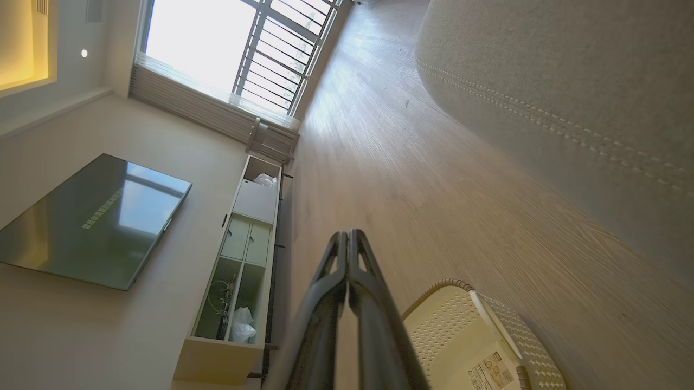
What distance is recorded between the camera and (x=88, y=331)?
1.327 metres

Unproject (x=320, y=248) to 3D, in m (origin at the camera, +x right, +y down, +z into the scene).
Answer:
(-0.144, 0.308, 1.524)

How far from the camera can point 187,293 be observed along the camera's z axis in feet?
5.617

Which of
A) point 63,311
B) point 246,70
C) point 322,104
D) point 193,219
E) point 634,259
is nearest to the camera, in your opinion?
point 634,259

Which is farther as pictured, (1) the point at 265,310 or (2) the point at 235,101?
(2) the point at 235,101

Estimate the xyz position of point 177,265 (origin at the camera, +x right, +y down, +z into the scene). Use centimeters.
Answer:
(-115.6, 49.2, 182.7)

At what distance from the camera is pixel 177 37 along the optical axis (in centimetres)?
305.5

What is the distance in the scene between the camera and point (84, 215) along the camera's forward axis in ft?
5.618

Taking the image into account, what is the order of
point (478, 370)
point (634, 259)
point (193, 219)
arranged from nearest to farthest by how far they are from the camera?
1. point (634, 259)
2. point (478, 370)
3. point (193, 219)

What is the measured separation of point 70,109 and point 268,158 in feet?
6.460

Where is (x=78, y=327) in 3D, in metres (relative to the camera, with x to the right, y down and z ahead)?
(-1.373, 0.688, 1.316)

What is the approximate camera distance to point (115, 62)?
2946 mm

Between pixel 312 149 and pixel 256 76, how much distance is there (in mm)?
1612

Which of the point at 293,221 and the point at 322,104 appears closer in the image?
the point at 293,221

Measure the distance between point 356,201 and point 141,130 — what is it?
9.125ft

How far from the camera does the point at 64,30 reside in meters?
2.273

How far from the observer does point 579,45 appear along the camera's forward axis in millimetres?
154

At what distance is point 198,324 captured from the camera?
4.617ft

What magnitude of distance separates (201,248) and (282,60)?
250.6 centimetres

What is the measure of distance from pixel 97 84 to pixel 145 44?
2.333ft

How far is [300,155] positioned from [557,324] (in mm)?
2832

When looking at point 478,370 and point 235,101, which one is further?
point 235,101

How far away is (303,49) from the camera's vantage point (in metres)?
3.336
